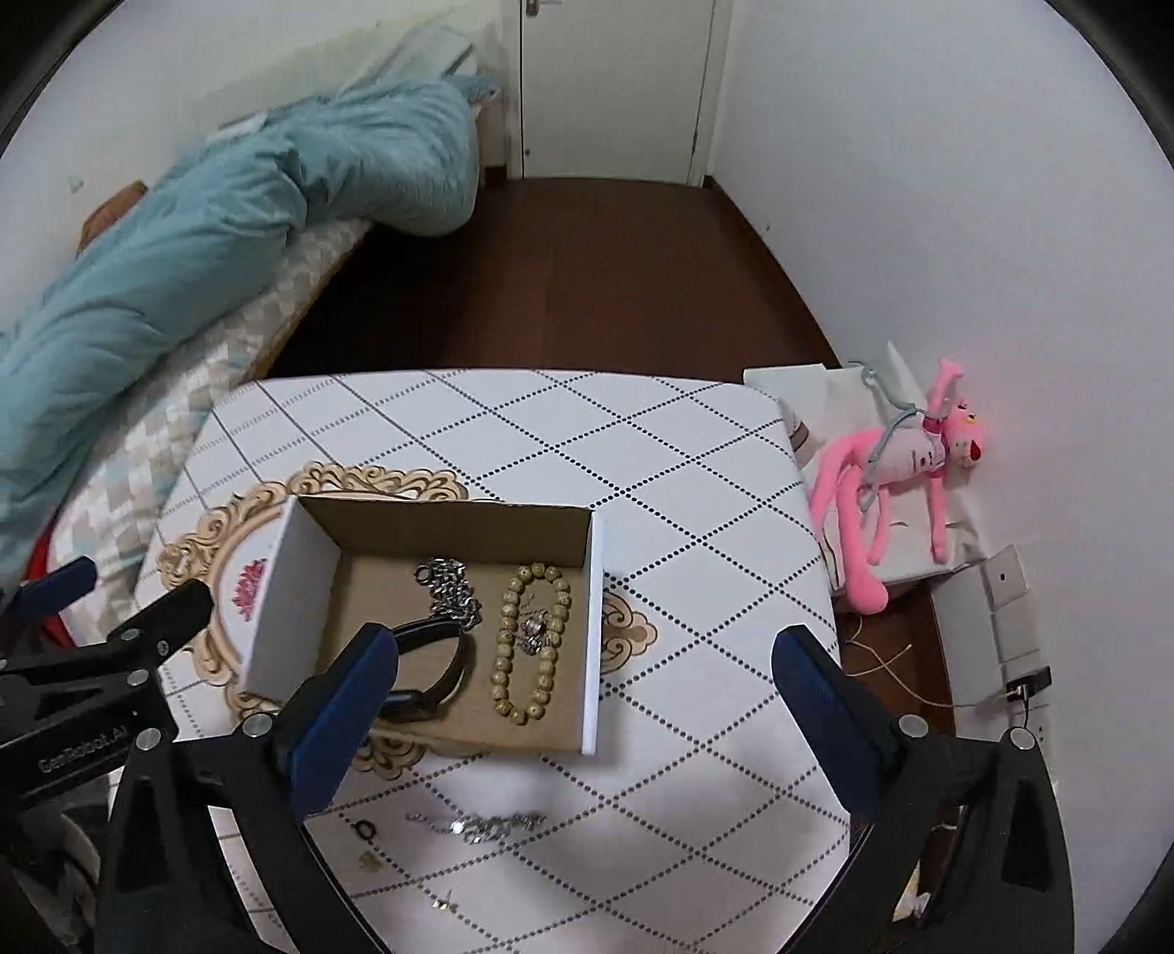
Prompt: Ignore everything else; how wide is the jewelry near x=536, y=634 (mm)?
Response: It measures about 36 millimeters.

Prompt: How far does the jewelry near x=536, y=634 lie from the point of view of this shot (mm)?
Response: 259 millimeters.

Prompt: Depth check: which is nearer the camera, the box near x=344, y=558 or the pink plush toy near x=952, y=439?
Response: The nearer one is the box.

